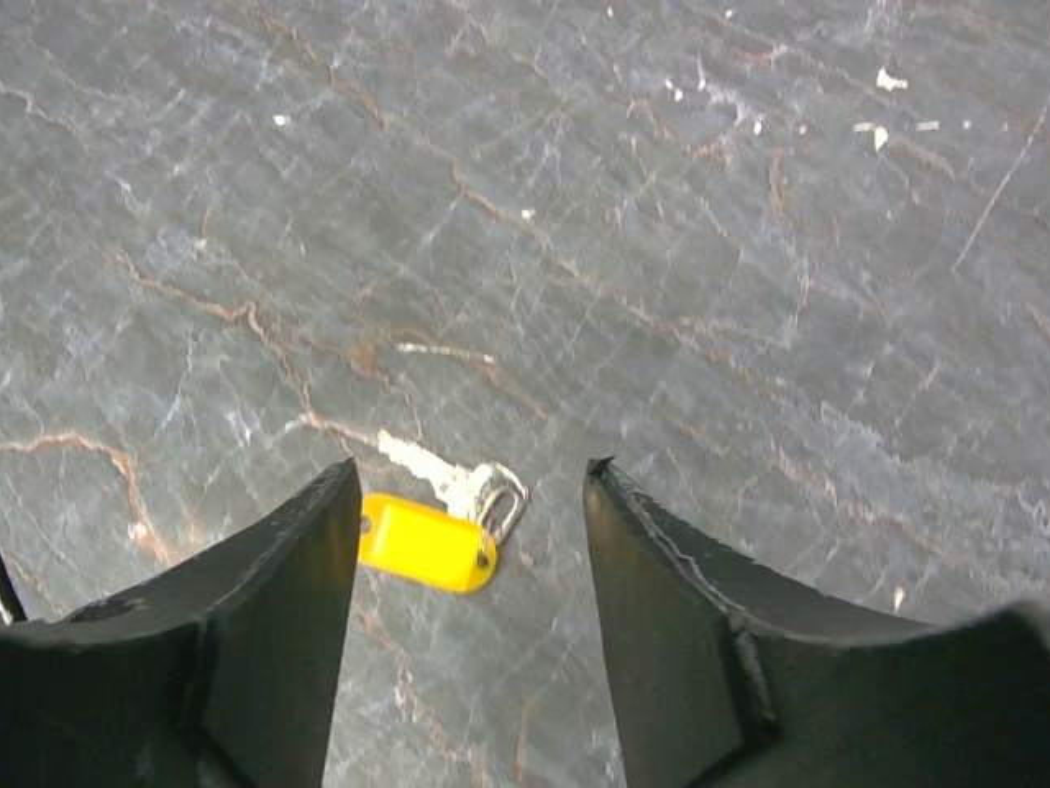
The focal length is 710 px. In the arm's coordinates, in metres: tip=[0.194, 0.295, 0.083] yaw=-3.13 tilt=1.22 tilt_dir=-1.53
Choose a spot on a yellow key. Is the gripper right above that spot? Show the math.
Yellow key: pixel (430, 540)
Where the gripper would land: (492, 529)
Offset right in the picture ≈ -0.018 m
Offset up in the picture ≈ -0.004 m
Picture right, in the arm's axes = (cos(yaw), sin(yaw)) = (cos(-3.13), sin(-3.13)) = (-1.000, -0.012)
Picture up, in the arm's axes = (-sin(yaw), cos(yaw)) = (0.012, -1.000)
Move = offset right × picture right + offset up × picture up = -0.018 × (-1.000, -0.012) + (-0.004) × (0.012, -1.000) = (0.018, 0.004) m
Goal = tip + move = (0.194, 0.295) + (0.018, 0.004) = (0.212, 0.299) m
Distance to move = √(0.018² + 0.004²) = 0.018 m
Lined up (within 0.02 m)? 0.018 < 0.02, so yes
